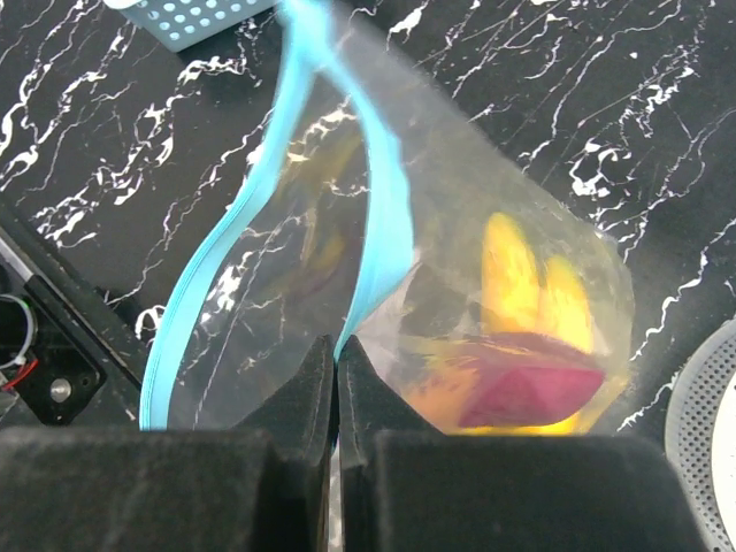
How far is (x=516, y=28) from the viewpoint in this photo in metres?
0.39

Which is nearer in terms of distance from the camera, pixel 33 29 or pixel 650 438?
pixel 650 438

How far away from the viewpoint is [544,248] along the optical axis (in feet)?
1.19

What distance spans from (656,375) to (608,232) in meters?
0.10

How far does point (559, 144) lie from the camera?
14.57 inches

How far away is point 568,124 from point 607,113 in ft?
0.09

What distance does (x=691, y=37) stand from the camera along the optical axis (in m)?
0.36

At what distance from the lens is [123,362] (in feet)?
1.37

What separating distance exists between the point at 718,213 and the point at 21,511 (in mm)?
410

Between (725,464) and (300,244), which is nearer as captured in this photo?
(725,464)

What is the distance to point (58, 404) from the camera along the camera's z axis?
414 mm

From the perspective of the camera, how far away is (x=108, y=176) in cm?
44.0

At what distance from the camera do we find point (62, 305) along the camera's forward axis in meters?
0.43

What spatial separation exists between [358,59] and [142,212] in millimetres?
227

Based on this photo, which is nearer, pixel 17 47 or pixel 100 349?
pixel 100 349

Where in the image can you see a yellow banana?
[534,289]

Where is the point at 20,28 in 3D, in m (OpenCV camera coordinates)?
(-0.353, -0.251, 0.485)

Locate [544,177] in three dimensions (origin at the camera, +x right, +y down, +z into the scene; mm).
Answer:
(128, -71, 369)
